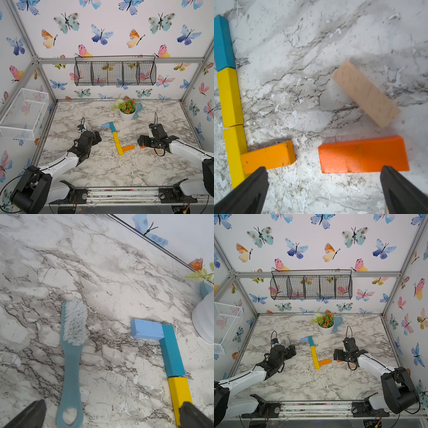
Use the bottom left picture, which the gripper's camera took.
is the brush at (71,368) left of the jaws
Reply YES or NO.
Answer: YES
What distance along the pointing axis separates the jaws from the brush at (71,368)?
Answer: 80 millimeters or so.
